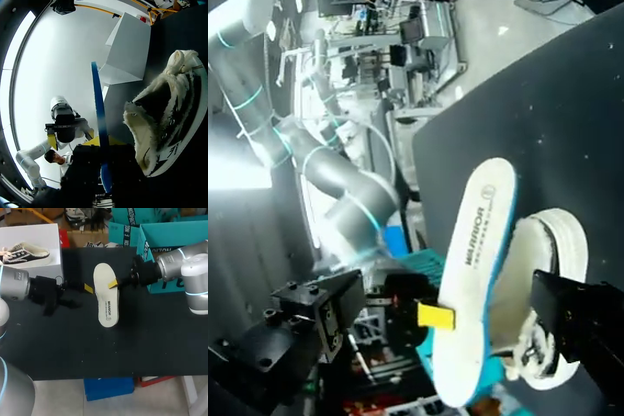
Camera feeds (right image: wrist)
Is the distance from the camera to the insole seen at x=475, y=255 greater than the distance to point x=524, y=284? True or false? False
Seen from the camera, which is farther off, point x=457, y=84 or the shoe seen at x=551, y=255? Farther: point x=457, y=84
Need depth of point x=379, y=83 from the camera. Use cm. That's 305.6 cm.
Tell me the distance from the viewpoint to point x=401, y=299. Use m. Depth: 0.268 m.
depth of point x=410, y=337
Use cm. That's 28.7 cm.
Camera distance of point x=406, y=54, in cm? Close to 200.6 cm.
